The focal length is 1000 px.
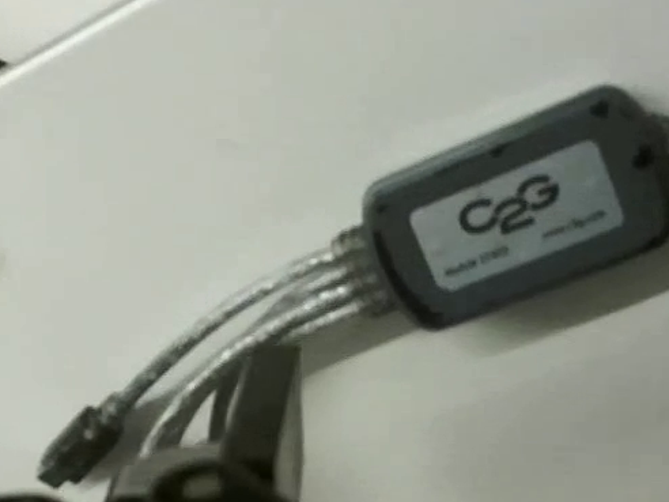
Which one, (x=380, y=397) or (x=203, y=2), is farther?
(x=380, y=397)

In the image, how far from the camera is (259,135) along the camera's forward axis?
197 mm

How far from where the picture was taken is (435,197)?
0.19m

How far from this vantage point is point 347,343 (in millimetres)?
221

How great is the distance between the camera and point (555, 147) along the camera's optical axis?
181mm

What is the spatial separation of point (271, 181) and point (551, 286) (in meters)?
0.06

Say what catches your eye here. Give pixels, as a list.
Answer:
- cable (520,211)

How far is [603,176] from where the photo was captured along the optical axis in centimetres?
18.1

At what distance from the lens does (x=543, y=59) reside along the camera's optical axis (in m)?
0.18

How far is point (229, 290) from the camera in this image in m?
0.21

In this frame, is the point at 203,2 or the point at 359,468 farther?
the point at 359,468

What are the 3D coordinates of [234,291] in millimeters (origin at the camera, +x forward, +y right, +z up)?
(215, -21, -9)

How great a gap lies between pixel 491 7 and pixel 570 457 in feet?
0.35

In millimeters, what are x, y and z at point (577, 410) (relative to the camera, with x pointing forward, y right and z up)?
(223, 56, -36)

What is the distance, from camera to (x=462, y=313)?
194 millimetres

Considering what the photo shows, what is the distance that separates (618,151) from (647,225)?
1.5cm

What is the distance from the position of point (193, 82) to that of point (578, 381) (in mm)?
104
